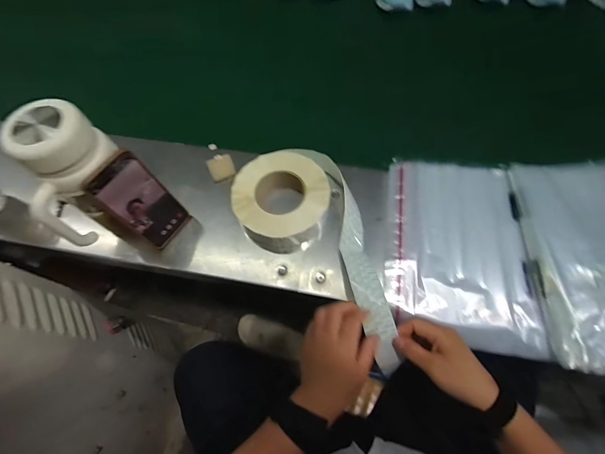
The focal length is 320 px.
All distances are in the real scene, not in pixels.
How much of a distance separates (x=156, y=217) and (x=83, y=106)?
451 mm

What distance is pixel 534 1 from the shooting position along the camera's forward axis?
0.76 meters

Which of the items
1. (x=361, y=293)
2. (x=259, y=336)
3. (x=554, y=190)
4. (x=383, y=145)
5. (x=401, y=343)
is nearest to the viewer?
(x=401, y=343)

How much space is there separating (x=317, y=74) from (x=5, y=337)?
2.298ft

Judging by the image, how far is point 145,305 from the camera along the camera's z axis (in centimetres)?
111.4

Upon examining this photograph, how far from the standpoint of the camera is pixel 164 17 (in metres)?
0.73

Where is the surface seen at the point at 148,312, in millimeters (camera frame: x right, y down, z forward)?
(-533, 296, 1113)

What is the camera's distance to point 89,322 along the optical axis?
25.08 inches

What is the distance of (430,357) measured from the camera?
1.203 ft

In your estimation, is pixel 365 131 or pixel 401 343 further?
pixel 365 131

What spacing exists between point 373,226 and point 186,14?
2.133ft

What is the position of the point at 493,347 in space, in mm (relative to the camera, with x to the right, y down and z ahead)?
(266, 168, 447)

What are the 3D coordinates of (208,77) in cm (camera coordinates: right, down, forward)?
(-22.9, -36.6, 78.6)

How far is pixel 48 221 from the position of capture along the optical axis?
0.40 m

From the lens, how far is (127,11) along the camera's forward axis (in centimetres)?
71.0

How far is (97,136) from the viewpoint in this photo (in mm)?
413

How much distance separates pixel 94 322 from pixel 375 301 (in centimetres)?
57.9

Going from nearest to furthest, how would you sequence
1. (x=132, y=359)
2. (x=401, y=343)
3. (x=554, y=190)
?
(x=401, y=343) → (x=554, y=190) → (x=132, y=359)

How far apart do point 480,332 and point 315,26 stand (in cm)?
64.3

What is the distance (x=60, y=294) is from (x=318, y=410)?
533 millimetres

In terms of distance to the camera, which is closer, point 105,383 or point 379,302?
point 379,302

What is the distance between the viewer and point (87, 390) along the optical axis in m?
0.61
